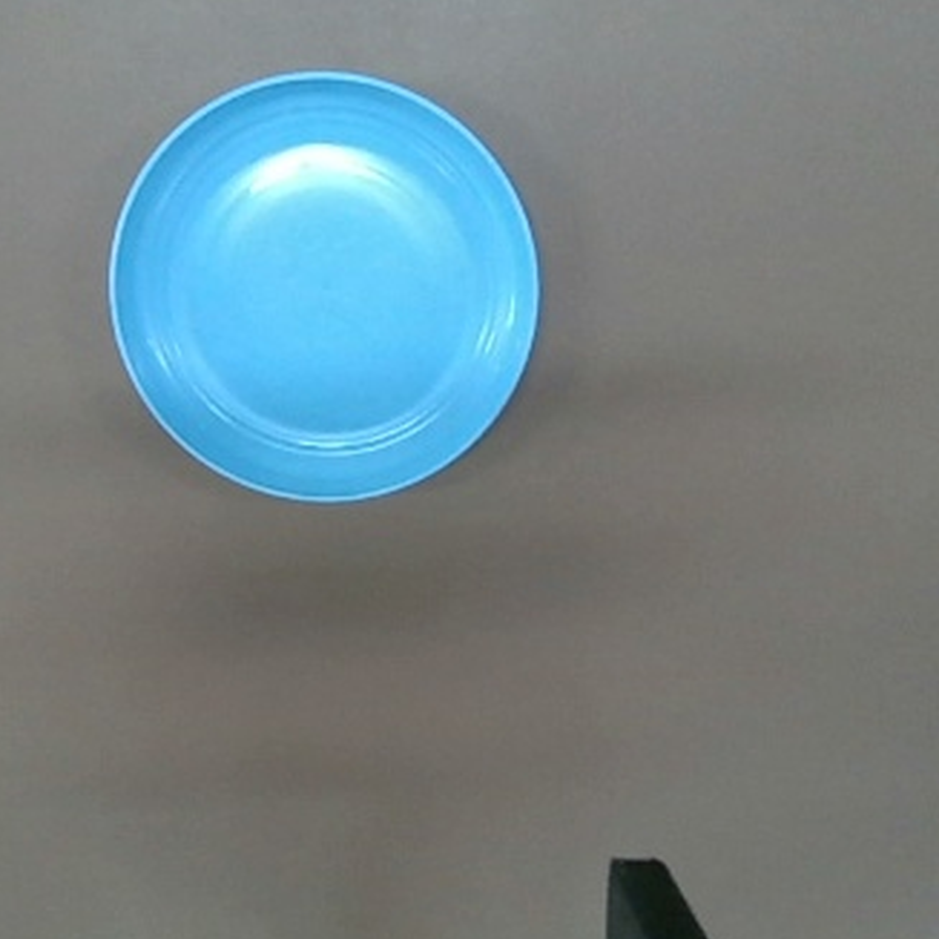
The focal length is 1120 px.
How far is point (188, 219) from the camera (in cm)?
51.7
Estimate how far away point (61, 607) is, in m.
0.582
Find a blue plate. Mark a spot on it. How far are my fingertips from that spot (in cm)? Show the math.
Where the fingertips would meet: pixel (283, 884), depth ≈ 16.4 cm
Blue plate: pixel (323, 271), depth ≈ 52.5 cm
Forward = object depth − fingertip depth = 52.5 − 16.4 = 36.1 cm
Right of the fingertips ≈ -0.4 cm
Down from the fingertips ≈ -15.3 cm
Distance = √(forward² + right² + down²) = √(36.1² + (-0.4)² + (-15.3)²) = 39.2 cm
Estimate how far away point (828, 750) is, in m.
0.589
